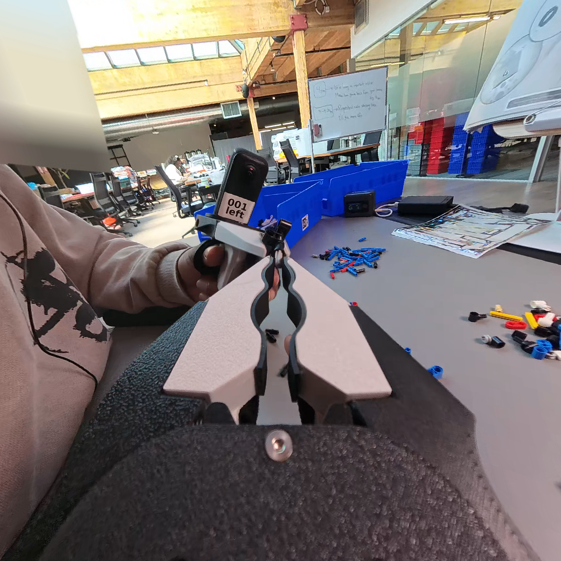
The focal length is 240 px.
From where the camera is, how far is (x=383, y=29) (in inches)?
162.75

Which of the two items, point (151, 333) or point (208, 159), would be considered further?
point (208, 159)

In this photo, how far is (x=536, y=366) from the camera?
0.187 metres

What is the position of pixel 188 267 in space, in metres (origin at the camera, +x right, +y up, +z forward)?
(-0.113, 0.016, 0.287)

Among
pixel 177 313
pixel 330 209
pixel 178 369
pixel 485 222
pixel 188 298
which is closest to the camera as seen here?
pixel 178 369

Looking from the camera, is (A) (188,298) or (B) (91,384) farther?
(A) (188,298)

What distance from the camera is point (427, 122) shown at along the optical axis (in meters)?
4.350

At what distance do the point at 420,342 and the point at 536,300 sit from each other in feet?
0.431

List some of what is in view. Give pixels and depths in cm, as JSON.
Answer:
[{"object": "instruction sheet", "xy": [464, 227], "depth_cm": 44.2}]

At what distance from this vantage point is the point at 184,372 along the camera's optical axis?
0.068 meters

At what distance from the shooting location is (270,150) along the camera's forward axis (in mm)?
4380

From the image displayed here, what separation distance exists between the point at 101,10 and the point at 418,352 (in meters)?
5.866

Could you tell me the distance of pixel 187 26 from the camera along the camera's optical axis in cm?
377.9

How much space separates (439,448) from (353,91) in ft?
11.307

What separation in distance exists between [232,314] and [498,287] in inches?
13.17

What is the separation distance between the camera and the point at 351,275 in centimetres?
36.6

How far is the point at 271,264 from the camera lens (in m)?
0.122

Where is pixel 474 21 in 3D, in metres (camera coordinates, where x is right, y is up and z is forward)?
(2.721, 3.631, 3.299)
